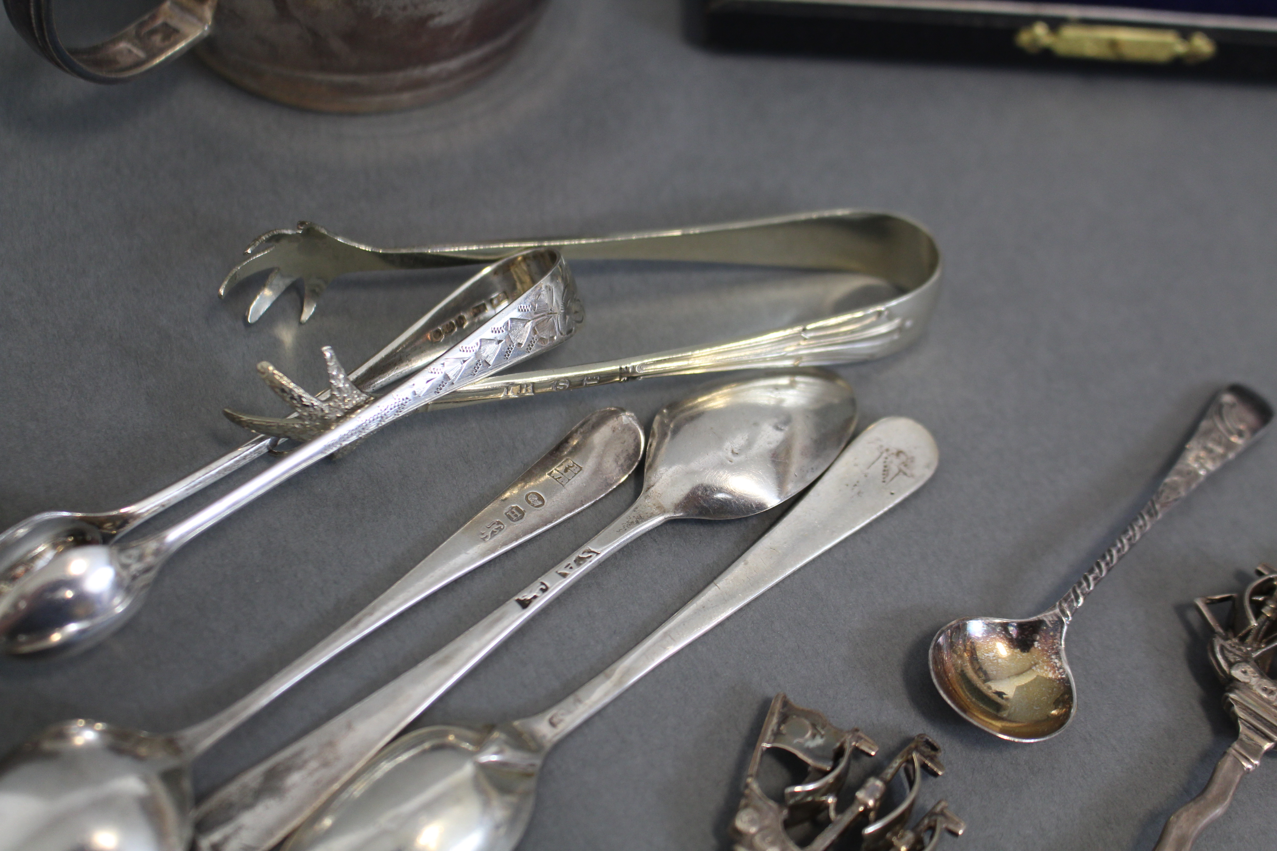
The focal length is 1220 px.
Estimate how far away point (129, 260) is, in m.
0.18
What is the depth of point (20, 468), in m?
0.16
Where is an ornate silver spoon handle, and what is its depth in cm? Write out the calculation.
Location: (467, 550)
Edges: (184, 753), (640, 427)
Size in the image = sqrt((640 - 184)^2 + (753 - 427)^2) = 561 px
True size: about 7.5 cm
Depth = focal length * true size / size in the image = 1220 * 7.5 / 561 = 16.3 cm
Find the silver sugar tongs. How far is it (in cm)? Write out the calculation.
Location: (705, 241)
Edges: (225, 292), (935, 287)
Size in the image = sqrt((935 - 225)^2 + (292 - 287)^2) = 710 px
True size: about 11.0 cm
Depth = focal length * true size / size in the image = 1220 * 11.0 / 710 = 18.9 cm
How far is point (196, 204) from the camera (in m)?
0.19
